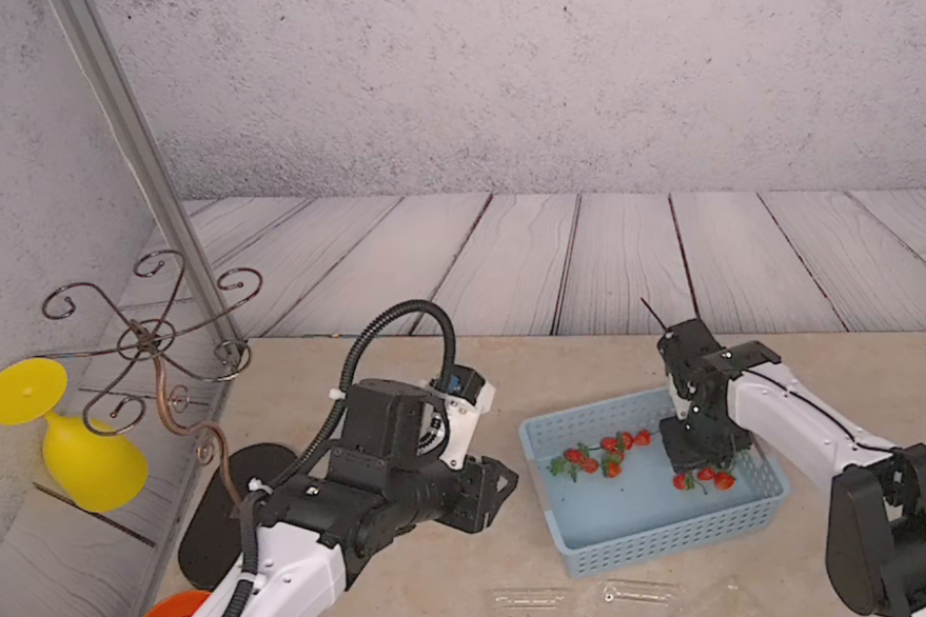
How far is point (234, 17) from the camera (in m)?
0.90
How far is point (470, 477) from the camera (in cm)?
71.8
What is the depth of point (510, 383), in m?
1.19
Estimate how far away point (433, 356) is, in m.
1.23
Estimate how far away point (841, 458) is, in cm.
66.3
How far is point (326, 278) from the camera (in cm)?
118.1
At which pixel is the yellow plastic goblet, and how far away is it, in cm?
(94, 463), 78.9 cm
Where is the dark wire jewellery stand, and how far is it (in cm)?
(153, 334), 80.2 cm
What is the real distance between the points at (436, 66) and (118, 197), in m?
0.42
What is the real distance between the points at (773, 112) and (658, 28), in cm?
18.6
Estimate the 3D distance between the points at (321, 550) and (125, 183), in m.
0.71
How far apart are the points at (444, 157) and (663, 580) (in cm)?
61.1
